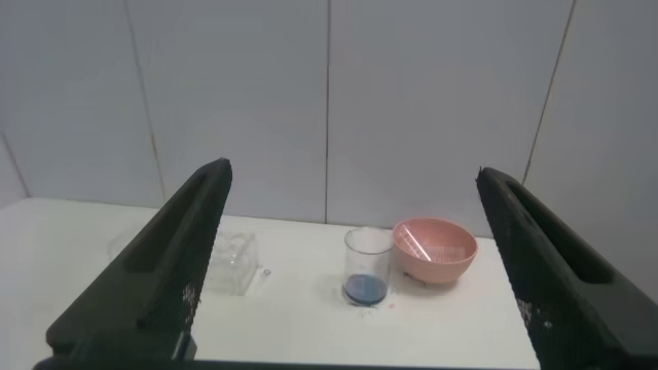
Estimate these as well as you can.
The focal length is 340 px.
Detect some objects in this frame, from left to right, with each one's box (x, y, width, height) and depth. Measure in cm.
- clear plastic box: [204, 232, 55, 64]; 55.5 cm
- clear glass cup: [343, 227, 50, 79]; 59.2 cm
- pink bowl: [393, 218, 85, 66]; 65.9 cm

